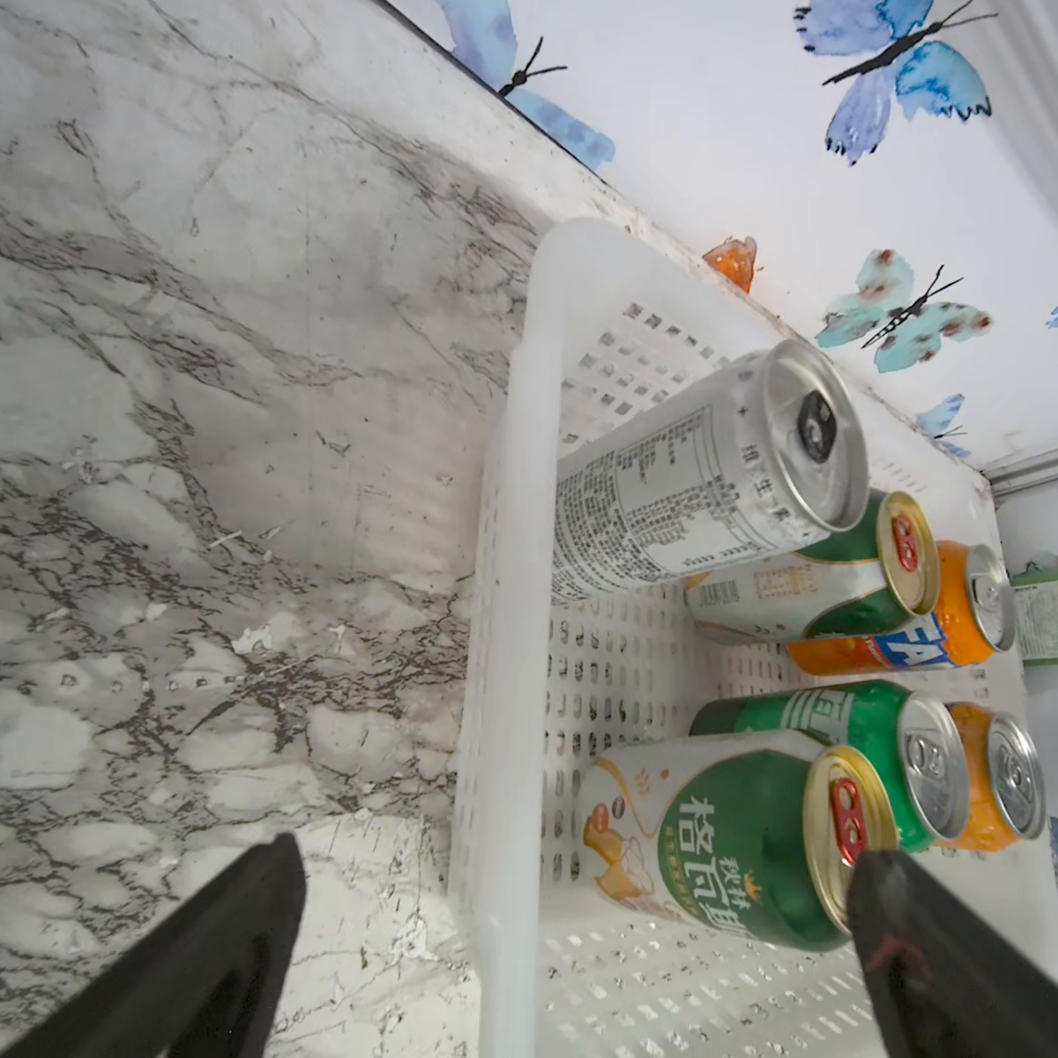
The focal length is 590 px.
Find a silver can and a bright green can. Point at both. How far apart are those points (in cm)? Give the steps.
Silver can: pixel (733, 475), depth ≈ 16.1 cm
Bright green can: pixel (880, 718), depth ≈ 23.4 cm
Gap across the image ≈ 11.2 cm
Depth gap = 23.4 − 16.1 = 7.3 cm
Distance = √(gap across the image² + depth gap²) = √(11.2² + 7.3²) = 13.4 cm
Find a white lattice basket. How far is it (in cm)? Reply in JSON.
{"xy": [586, 677], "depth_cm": 28.4}
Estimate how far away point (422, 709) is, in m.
0.236
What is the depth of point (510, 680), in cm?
14.2
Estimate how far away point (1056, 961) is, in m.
0.295
